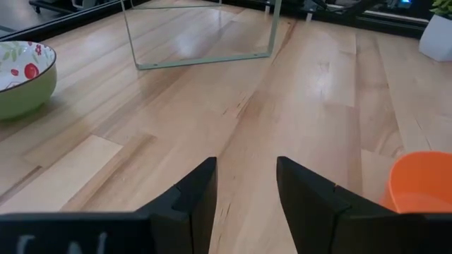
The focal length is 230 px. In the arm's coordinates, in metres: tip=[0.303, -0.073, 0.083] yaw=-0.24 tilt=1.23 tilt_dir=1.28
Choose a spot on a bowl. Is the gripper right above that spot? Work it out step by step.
Bowl: pixel (27, 56)
Spot straight below the gripper: (228, 246)
Error right in the image ≈ -0.246 m
Error up in the image ≈ 0.192 m
Image right, in the arm's axes = (cos(yaw), sin(yaw)) = (cos(-0.24), sin(-0.24)) = (0.971, -0.238)
Image up, in the arm's axes = (-sin(yaw), cos(yaw)) = (0.238, 0.971)
Move = error right × image right + error up × image up = -0.246 × (0.971, -0.238) + 0.192 × (0.238, 0.971) = (-0.193, 0.245) m
Target = tip + move = (0.303, -0.073) + (-0.193, 0.245) = (0.110, 0.172) m
Distance to move = √((-0.193)² + 0.245²) = 0.312 m
Lined up (within 0.02 m)? 0.312 ≥ 0.02, so no
